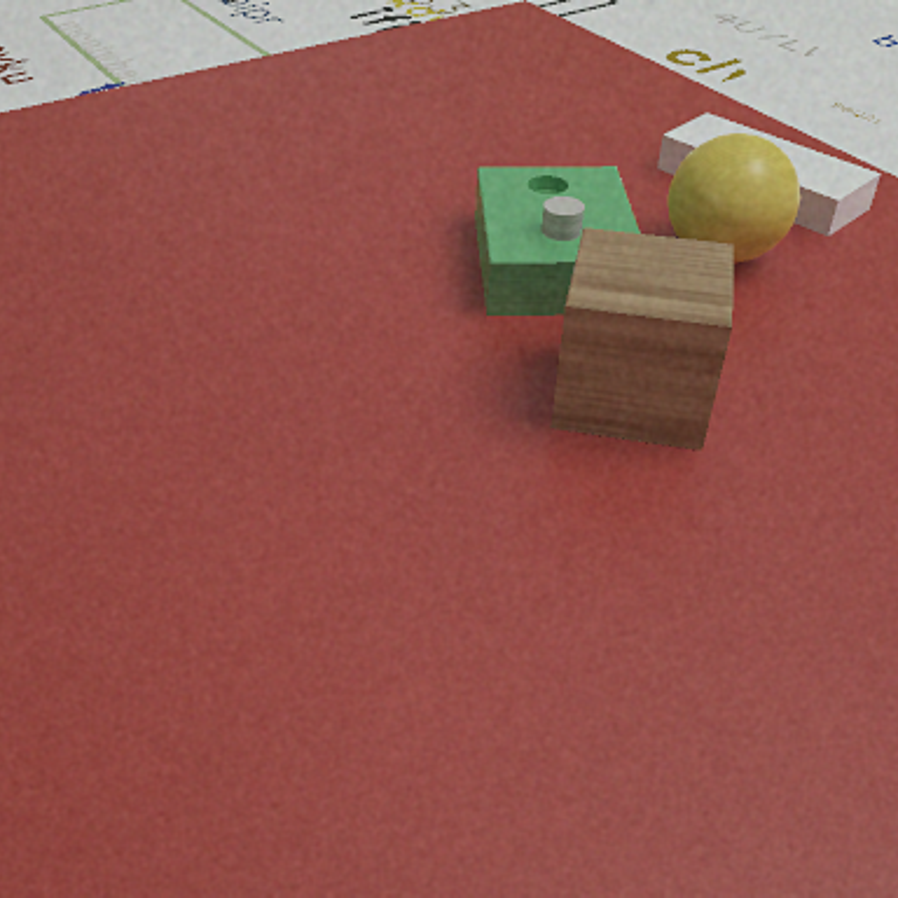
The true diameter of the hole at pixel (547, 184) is 1.3 cm.
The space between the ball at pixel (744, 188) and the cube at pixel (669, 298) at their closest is 4.4 cm.
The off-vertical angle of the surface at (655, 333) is 0°.
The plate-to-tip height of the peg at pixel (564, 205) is 0.9 cm.
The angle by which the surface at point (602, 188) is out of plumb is 90°.
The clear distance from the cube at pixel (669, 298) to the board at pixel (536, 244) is 1.6 cm.
